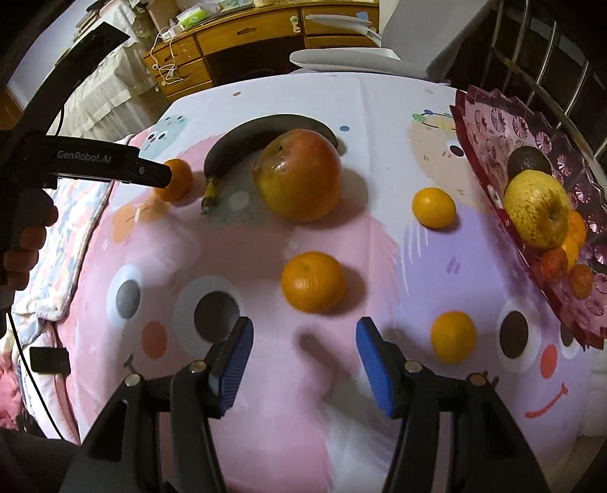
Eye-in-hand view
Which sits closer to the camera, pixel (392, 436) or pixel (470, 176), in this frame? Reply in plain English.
Between pixel (392, 436) and pixel (470, 176), the one more in the foreground is pixel (392, 436).
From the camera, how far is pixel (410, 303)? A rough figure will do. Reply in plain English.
Relative to the camera, pixel (410, 303) sits at a depth of 0.15m.
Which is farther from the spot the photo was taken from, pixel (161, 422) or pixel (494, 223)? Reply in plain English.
When pixel (161, 422) and pixel (494, 223) are compared by camera distance, the farther is pixel (494, 223).
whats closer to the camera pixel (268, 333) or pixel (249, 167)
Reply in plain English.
Weighing pixel (268, 333) against pixel (249, 167) for camera distance, the nearer is pixel (268, 333).
